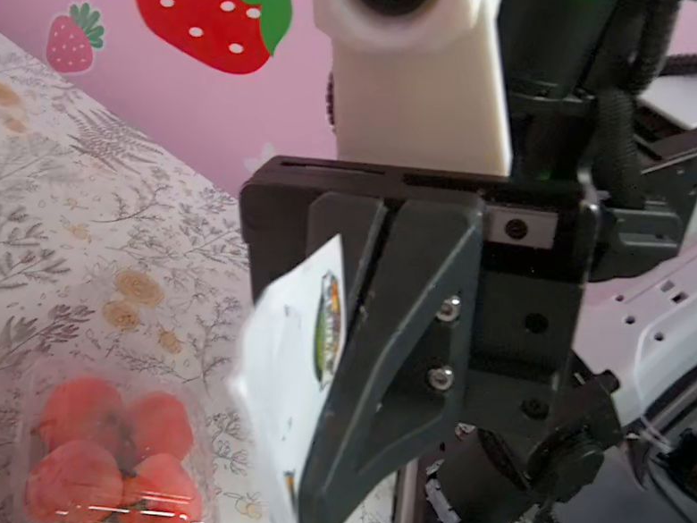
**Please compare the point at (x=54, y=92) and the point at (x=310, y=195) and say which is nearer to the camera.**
The point at (x=310, y=195).

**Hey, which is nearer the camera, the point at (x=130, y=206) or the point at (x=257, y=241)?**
The point at (x=257, y=241).

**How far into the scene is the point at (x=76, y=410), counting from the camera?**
Around 11.2 in.

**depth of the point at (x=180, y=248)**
Around 20.8 in.

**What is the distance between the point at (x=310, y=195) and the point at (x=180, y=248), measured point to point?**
Around 15.3 in.

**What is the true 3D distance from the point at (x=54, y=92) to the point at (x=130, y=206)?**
Around 7.7 in.

